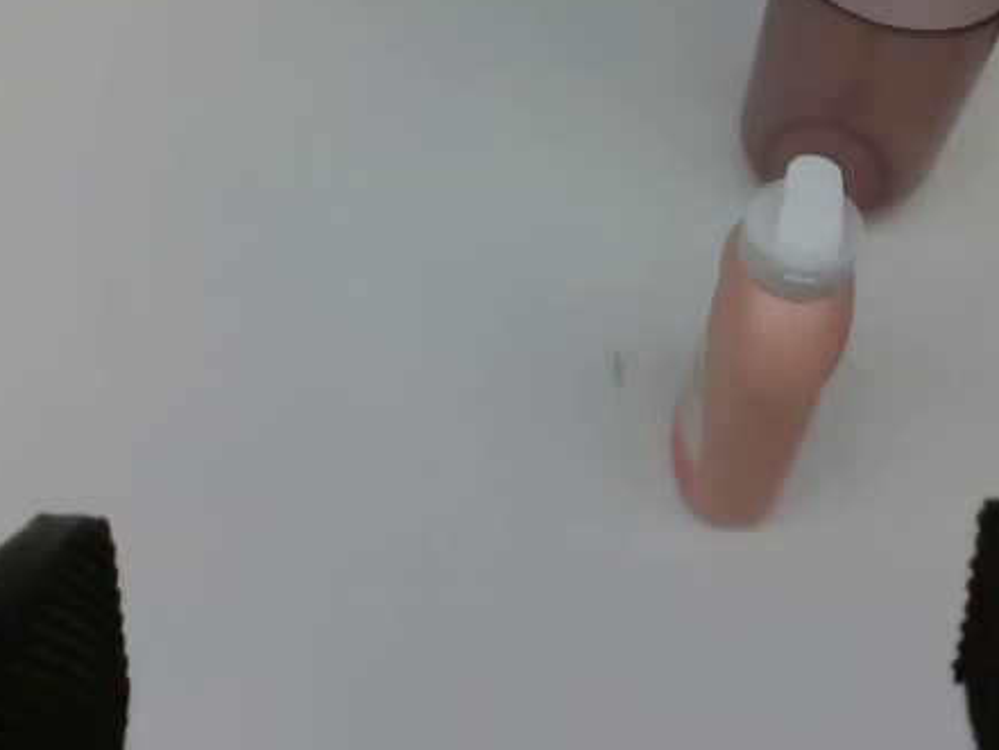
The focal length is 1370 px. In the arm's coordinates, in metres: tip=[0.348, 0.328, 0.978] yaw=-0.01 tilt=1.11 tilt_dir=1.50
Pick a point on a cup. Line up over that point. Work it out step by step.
Cup: pixel (891, 26)
Spot straight below the gripper: below the picture
Error right in the picture ≈ 0.121 m
Error up in the picture ≈ 0.225 m
Picture right, in the arm's axes = (cos(yaw), sin(yaw)) = (cos(-0.01), sin(-0.01)) = (1.000, -0.010)
Picture up, in the arm's axes = (-sin(yaw), cos(yaw)) = (0.010, 1.000)
Move = error right × picture right + error up × picture up = 0.121 × (1.000, -0.010) + 0.225 × (0.010, 1.000) = (0.123, 0.224) m
Target = tip + move = (0.348, 0.328) + (0.123, 0.224) = (0.471, 0.552) m
Length of the move = √(0.123² + 0.224²) = 0.256 m
Already lined up (within 0.02 m)? 0.256 ≥ 0.02, so no
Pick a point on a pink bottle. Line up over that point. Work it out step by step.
Pink bottle: pixel (766, 368)
Spot straight below the gripper: below the picture
Error right in the picture ≈ 0.081 m
Error up in the picture ≈ 0.130 m
Picture right, in the arm's axes = (cos(yaw), sin(yaw)) = (cos(-0.01), sin(-0.01)) = (1.000, -0.010)
Picture up, in the arm's axes = (-sin(yaw), cos(yaw)) = (0.010, 1.000)
Move = error right × picture right + error up × picture up = 0.081 × (1.000, -0.010) + 0.130 × (0.010, 1.000) = (0.082, 0.129) m
Target = tip + move = (0.348, 0.328) + (0.082, 0.129) = (0.430, 0.457) m
Length of the move = √(0.082² + 0.129²) = 0.153 m
Already lined up (within 0.02 m)? 0.153 ≥ 0.02, so no
